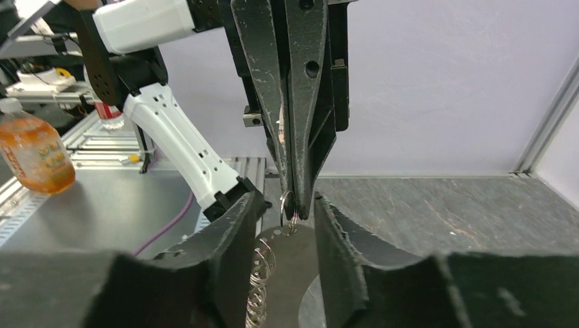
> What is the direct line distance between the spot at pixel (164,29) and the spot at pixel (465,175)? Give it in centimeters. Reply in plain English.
Measured point to point, the spot at pixel (164,29) and the spot at pixel (465,175) are 75 cm apart.
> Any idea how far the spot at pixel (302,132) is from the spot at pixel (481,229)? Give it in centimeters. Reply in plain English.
Between the spot at pixel (302,132) and the spot at pixel (481,229), the distance is 60 cm.
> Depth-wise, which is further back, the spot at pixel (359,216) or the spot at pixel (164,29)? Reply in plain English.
Comparing the spot at pixel (359,216) with the spot at pixel (164,29), the object at greater depth is the spot at pixel (359,216).
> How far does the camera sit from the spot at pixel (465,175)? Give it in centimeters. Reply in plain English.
The camera depth at the spot at pixel (465,175) is 75 cm.
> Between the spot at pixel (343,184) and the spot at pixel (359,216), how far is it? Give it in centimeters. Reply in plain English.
The distance separating the spot at pixel (359,216) and the spot at pixel (343,184) is roughly 11 cm.
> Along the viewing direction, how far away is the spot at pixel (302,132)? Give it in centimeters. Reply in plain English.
The spot at pixel (302,132) sits 16 cm from the camera.
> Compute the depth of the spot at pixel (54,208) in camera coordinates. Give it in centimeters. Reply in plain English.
The spot at pixel (54,208) sits 60 cm from the camera.
